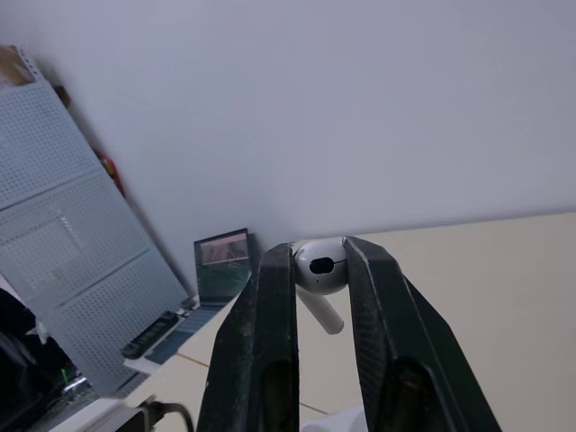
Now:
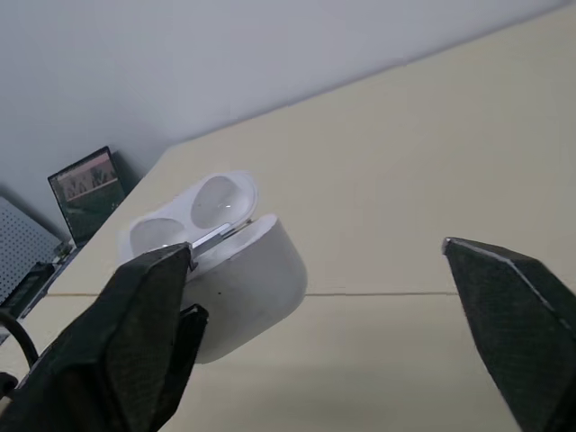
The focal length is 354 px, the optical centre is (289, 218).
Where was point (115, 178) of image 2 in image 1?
[246, 256]
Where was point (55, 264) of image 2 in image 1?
[179, 315]
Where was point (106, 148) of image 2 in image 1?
[245, 230]
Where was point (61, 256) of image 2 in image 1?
[185, 310]
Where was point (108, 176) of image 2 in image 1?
[241, 253]
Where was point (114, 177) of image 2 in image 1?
[246, 255]
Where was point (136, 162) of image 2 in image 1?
[266, 245]
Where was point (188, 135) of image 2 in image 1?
[317, 233]
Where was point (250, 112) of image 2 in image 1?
[378, 224]
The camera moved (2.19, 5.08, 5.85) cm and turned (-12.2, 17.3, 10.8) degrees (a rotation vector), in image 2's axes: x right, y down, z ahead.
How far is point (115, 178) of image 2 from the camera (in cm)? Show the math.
In image 1: (246, 256)
Lens distortion: small
Corrected for the turn = (246, 256) rotated by (12.2, -17.3, -10.8) degrees = (132, 199)
Shift in y = 199 - 178 = 21 px
Pixels from centre = 199 - 218 = -19 px
Depth = (focal length * move down - pixels from centre * move ahead) / shift = (354 * 5.08 - (-19) * 5.85) / 21 = (1798.32 - (-111.15)) / 21 = 1909.47 / 21 = 90.9 cm
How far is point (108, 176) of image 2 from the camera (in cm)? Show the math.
In image 1: (241, 253)
Lens distortion: small
Corrected for the turn = (241, 253) rotated by (12.2, -17.3, -10.8) degrees = (125, 197)
Shift in y = 197 - 176 = 21 px
Pixels from centre = 197 - 218 = -21 px
Depth = (focal length * move down - pixels from centre * move ahead) / shift = (354 * 5.08 - (-21) * 5.85) / 21 = (1798.32 - (-122.85)) / 21 = 1921.17 / 21 = 91.5 cm
